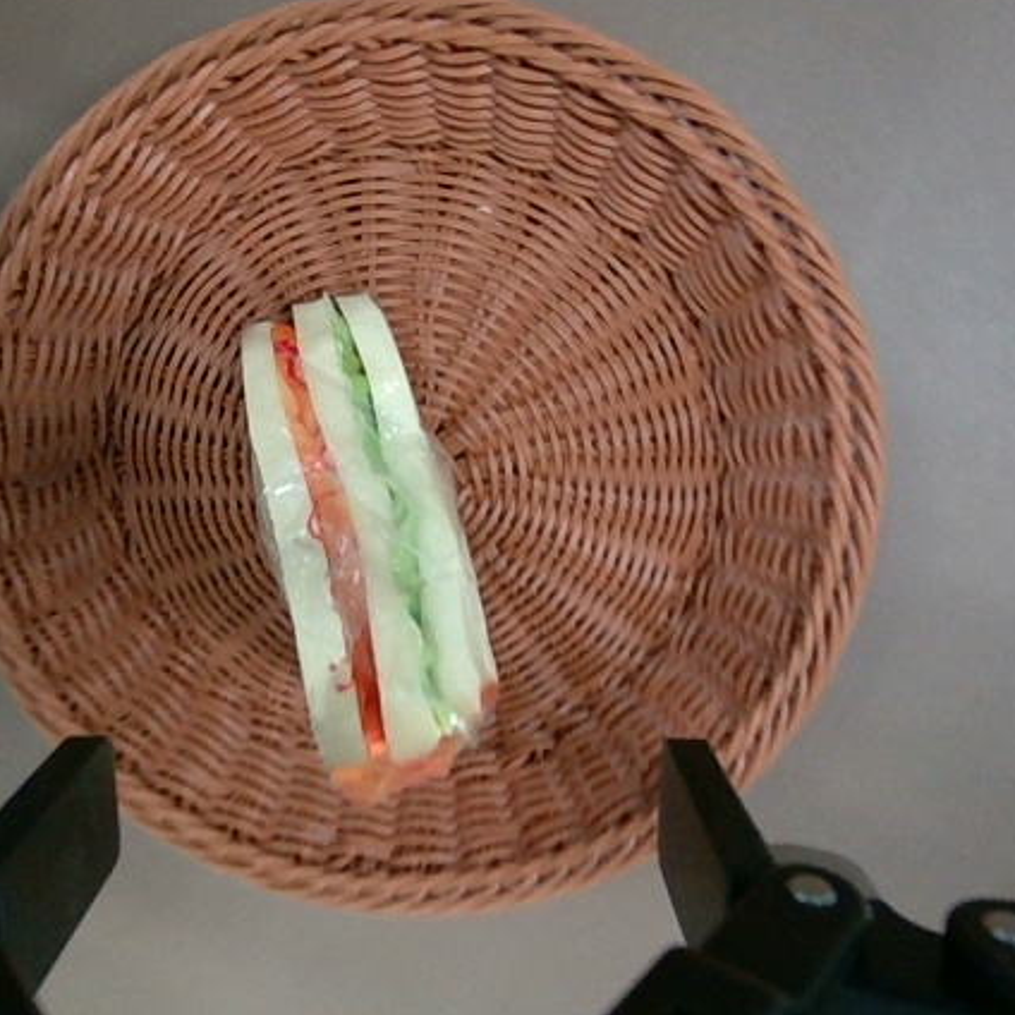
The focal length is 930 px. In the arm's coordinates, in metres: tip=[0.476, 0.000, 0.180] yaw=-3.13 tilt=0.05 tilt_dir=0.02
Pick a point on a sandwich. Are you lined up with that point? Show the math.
Sandwich: pixel (367, 563)
Where the gripper would land: (430, 604)
Offset right in the image ≈ -0.017 m
Offset up in the image ≈ 0.009 m
Image right, in the arm's axes = (cos(yaw), sin(yaw)) = (cos(-3.13), sin(-3.13)) = (-1.000, -0.012)
Image up, in the arm's axes = (-sin(yaw), cos(yaw)) = (0.012, -1.000)
Move = offset right × image right + offset up × image up = -0.017 × (-1.000, -0.012) + 0.009 × (0.012, -1.000) = (0.017, -0.009) m
Goal = tip + move = (0.476, 0.000) + (0.017, -0.009) = (0.493, -0.009) m
Length of the move = √(0.017² + (-0.009)²) = 0.019 m
Lined up (within 0.02 m)? 0.019 < 0.02, so yes
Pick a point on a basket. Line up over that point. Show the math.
Basket: pixel (53, 348)
Where the gripper would land: (430, 604)
Offset right in the image ≈ -0.128 m
Offset up in the image ≈ 0.064 m
Image right, in the arm's axes = (cos(yaw), sin(yaw)) = (cos(-3.13), sin(-3.13)) = (-1.000, -0.012)
Image up, in the arm's axes = (-sin(yaw), cos(yaw)) = (0.012, -1.000)
Move = offset right × image right + offset up × image up = -0.128 × (-1.000, -0.012) + 0.064 × (0.012, -1.000) = (0.129, -0.062) m
Goal = tip + move = (0.476, 0.000) + (0.129, -0.062) = (0.605, -0.062) m
Length of the move = √(0.129² + (-0.062)²) = 0.143 m
Lined up before moving (within 0.02 m)? 0.143 ≥ 0.02, so no
